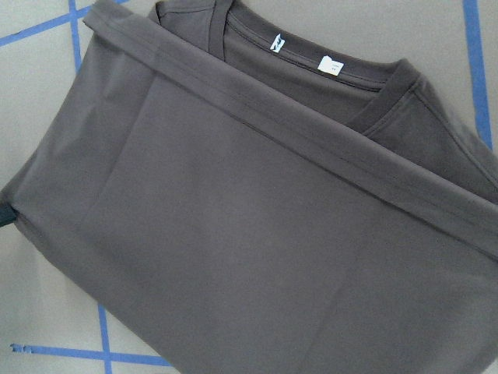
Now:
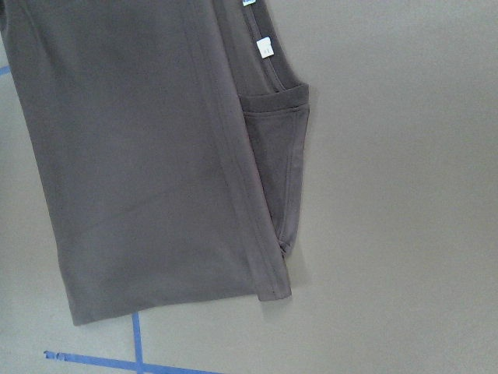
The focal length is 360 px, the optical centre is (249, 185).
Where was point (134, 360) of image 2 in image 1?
[101, 350]
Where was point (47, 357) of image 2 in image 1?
[14, 350]
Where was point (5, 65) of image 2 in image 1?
out of view
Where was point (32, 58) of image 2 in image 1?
out of view
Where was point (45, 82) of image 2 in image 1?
out of view
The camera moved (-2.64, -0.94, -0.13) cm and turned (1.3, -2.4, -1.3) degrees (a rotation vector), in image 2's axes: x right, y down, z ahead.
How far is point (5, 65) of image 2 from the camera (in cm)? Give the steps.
In image 1: out of view, so can't triangulate
Depth ≈ 50.7 cm
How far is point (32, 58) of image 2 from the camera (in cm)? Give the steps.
In image 1: out of view, so can't triangulate
Depth ≈ 48.4 cm
